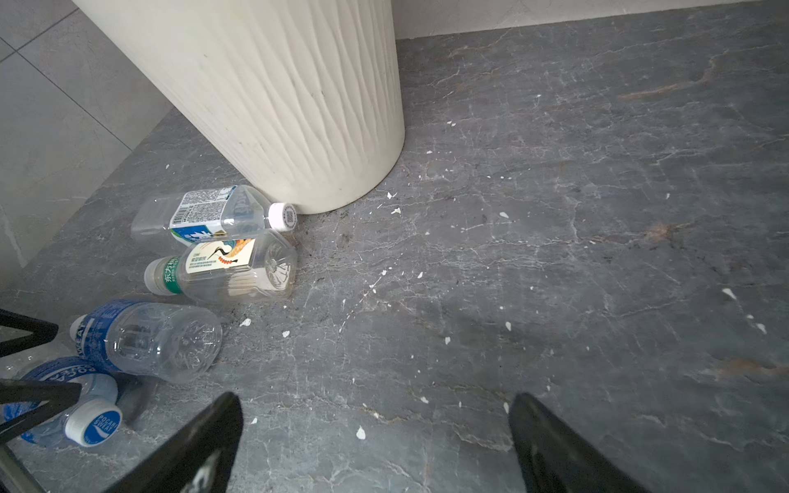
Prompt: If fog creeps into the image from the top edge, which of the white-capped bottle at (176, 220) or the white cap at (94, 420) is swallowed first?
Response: the white-capped bottle

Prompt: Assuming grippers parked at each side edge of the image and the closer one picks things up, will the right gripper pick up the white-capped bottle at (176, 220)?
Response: no

